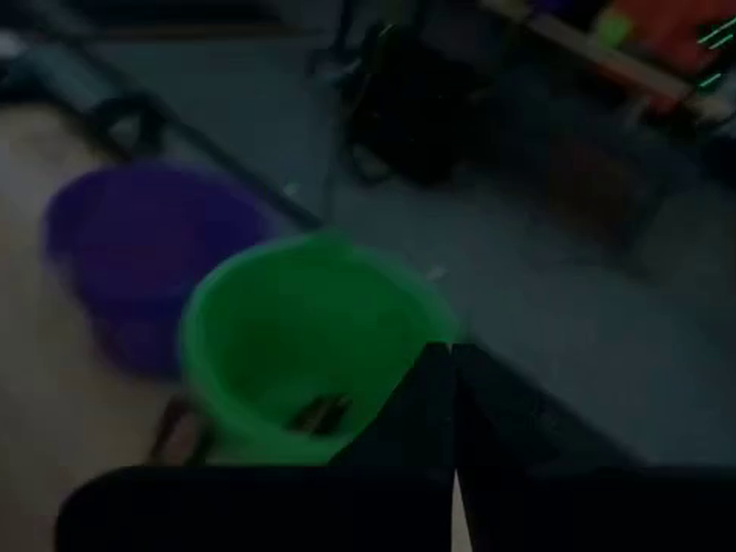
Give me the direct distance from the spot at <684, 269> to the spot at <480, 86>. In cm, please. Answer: Best guess: 153.5 cm.
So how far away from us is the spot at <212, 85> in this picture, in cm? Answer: Roughly 266.5 cm from the viewpoint.
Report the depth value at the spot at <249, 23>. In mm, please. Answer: Depth: 3451 mm.
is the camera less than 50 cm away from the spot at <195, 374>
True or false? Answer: true
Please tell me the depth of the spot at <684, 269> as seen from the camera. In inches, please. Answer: Approximately 102.5 in.
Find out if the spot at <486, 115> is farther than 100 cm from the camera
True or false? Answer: true
